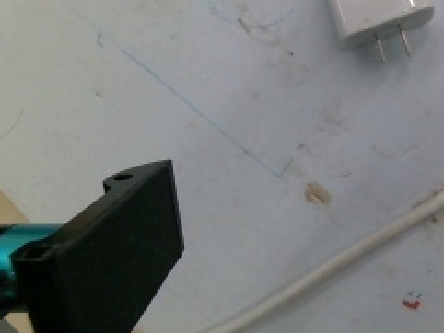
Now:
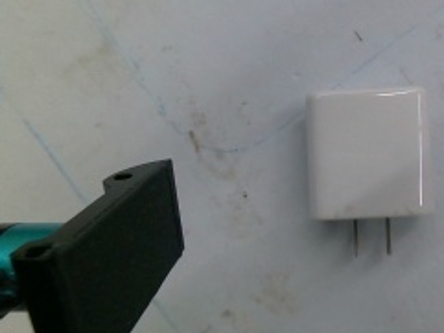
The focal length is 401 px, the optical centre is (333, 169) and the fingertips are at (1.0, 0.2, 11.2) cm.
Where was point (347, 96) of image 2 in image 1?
out of view
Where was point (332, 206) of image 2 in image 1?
[354, 22]
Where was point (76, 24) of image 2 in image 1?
out of view
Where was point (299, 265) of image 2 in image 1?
[345, 93]
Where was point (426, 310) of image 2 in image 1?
out of view
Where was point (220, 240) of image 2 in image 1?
[281, 92]
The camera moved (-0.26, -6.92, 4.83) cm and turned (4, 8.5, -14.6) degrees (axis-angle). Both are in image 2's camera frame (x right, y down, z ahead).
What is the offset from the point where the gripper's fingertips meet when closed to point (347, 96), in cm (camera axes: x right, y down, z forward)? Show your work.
In image 1: out of view, so can't triangulate
Estimated depth ≈ 15.4 cm
Right of the camera = (x − centre x) × depth / focal length = (347 − 333) × 15.4 / 401 = 0.5 cm
Down from the camera = (y − centre y) × depth / focal length = (96 − 169) × 15.4 / 401 = -2.8 cm
Offset = (right, down, depth) − fingertips = (0.5, -2.8, 15.4) − (1.0, 0.2, 11.2) = (-0.5, -3.0, 4.2) cm
Between the fingers? no
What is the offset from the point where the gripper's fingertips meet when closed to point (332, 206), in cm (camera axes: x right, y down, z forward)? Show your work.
In image 1: (354, 22)
Lens distortion: small
With the camera's turn undone = (354, 22) rotated by (-4, -8.5, 14.6) degrees = (327, 55)
Parallax in y = 55 − 206 = -151 px
Pixels from centre = 55 − 169 = -114 px
Depth = (focal length × move down − pixels from centre × move ahead) / parallax = (401 × (-6.92) − (-114) × 4.83) / (-151) = (-2774.92 − (-550.62)) / (-151) = -2224.3 / (-151) = 14.7 cm
Right of the camera = (x − centre x) × depth / focal length = (332 − 333) × 14.7 / 401 = 0.0 cm
Down from the camera = (y − centre y) × depth / focal length = (206 − 169) × 14.7 / 401 = 1.4 cm
Offset = (right, down, depth) − fingertips = (0.0, 1.4, 14.7) − (1.0, 0.2, 11.2) = (-1.0, 1.2, 3.5) cm
Between the fingers? no
